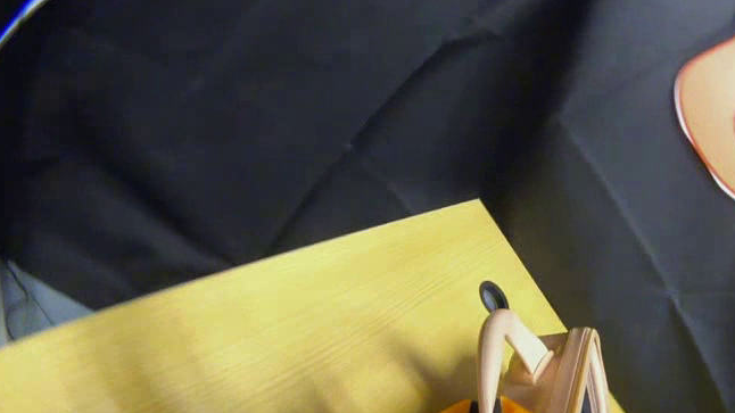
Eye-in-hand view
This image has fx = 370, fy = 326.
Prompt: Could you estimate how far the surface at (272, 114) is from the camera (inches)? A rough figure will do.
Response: 20 inches.

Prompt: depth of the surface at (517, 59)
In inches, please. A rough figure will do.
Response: 17 inches.

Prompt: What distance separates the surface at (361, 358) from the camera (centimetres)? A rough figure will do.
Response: 24 centimetres.

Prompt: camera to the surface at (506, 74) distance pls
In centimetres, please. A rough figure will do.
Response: 45 centimetres.

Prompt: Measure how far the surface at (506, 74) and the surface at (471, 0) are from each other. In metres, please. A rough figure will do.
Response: 0.13 metres.

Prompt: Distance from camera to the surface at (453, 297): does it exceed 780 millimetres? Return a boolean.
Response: False

